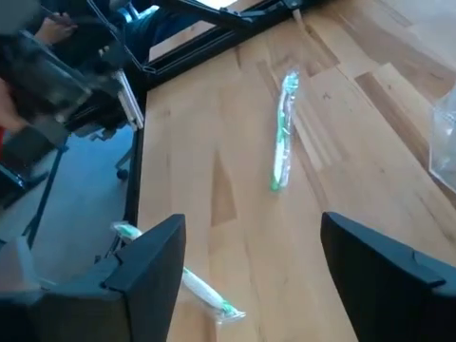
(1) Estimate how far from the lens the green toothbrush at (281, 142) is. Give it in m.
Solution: roughly 0.356 m
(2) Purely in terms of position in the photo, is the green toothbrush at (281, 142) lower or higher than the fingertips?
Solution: higher
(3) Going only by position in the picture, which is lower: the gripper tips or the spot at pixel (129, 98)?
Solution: the gripper tips
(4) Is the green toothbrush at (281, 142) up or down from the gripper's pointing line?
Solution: down
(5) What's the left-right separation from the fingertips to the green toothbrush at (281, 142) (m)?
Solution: right 0.050 m
